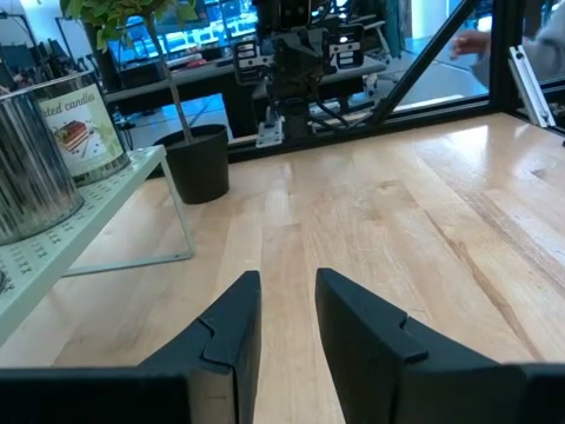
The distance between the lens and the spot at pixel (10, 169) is 22.7 cm.
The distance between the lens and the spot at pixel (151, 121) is 116.7 cm.
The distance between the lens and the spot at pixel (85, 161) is 32.8 cm.
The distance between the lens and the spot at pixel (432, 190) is 49.2 cm.
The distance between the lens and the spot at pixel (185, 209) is 58.2 cm.
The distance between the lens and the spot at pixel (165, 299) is 38.3 cm.
